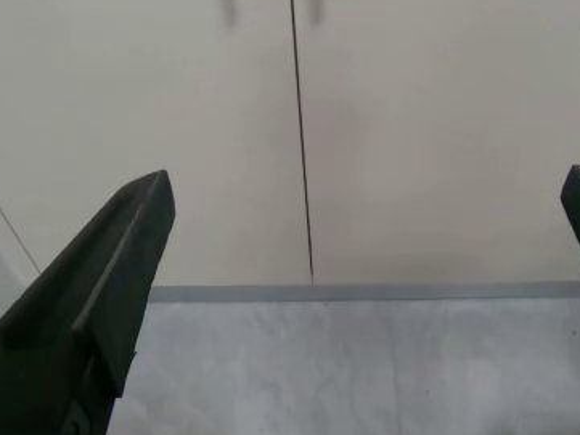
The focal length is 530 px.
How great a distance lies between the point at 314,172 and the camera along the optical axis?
64.3cm

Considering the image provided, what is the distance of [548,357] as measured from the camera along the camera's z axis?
78.8 cm

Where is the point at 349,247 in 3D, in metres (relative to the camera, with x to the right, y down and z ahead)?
(0.086, 0.043, 0.741)

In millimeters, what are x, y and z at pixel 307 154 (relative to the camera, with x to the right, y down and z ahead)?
(22, -75, 625)

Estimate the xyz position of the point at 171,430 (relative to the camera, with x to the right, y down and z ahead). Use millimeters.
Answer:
(-169, 306, 766)

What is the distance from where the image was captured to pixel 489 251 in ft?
2.419

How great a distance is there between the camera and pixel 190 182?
66.0 cm

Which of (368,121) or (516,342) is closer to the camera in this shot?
(368,121)

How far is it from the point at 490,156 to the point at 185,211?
394 mm

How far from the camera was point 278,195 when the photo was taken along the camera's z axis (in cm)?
67.1

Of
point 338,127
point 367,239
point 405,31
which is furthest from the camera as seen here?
point 367,239

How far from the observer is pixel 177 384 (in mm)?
816

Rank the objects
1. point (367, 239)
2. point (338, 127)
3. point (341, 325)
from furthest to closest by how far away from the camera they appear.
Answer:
1. point (341, 325)
2. point (367, 239)
3. point (338, 127)

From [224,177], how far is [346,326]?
1.149ft

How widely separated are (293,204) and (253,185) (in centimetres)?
6.0

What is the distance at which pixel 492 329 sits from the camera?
828 mm

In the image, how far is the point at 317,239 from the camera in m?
0.732

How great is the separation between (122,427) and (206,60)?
1.790 ft

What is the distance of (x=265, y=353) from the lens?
0.835 metres

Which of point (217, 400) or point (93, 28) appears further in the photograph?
point (217, 400)

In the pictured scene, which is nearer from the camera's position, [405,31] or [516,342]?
[405,31]

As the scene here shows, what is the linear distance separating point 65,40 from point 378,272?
0.503 metres

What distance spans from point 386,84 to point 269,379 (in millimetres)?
485
